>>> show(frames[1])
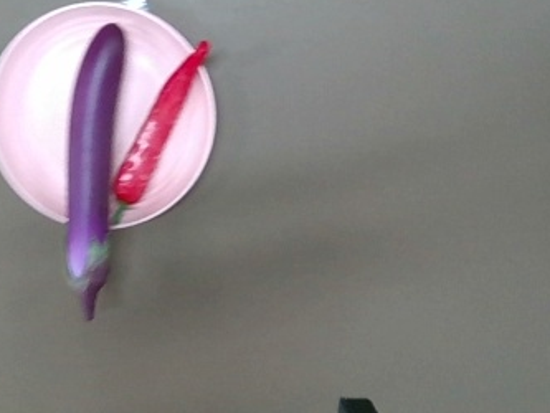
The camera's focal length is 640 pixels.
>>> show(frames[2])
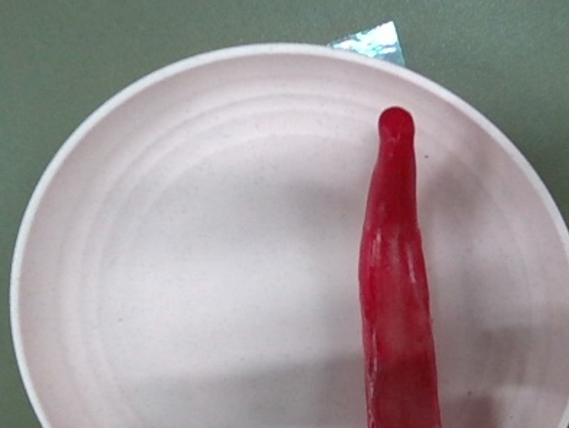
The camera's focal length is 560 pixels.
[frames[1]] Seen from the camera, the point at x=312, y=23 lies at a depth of 57 cm.
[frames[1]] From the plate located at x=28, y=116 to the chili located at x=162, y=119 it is 13 cm.
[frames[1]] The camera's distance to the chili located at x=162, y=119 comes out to 54 cm.
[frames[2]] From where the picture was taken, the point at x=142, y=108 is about 19 cm away.
